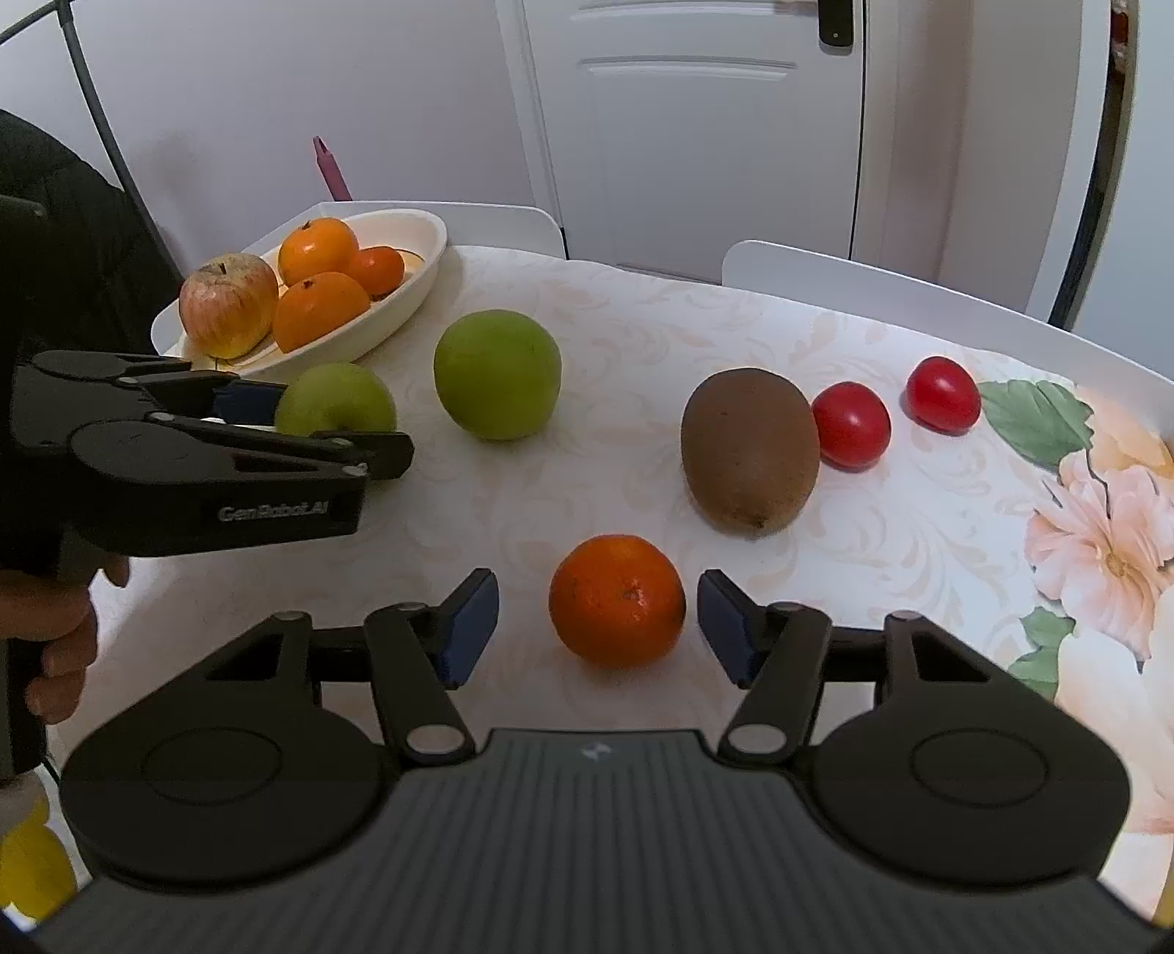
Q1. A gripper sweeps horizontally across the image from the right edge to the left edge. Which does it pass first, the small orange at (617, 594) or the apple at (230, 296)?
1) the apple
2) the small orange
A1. 2

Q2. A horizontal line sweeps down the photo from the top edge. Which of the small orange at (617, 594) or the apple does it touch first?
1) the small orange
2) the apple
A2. 2

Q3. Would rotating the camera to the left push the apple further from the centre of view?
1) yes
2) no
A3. 2

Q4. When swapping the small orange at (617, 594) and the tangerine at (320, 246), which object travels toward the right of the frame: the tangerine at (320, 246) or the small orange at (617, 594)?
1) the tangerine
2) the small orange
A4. 1

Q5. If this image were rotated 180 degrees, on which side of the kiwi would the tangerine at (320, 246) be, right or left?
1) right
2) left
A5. 1

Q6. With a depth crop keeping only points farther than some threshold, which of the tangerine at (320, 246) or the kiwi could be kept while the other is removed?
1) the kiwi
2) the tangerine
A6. 2

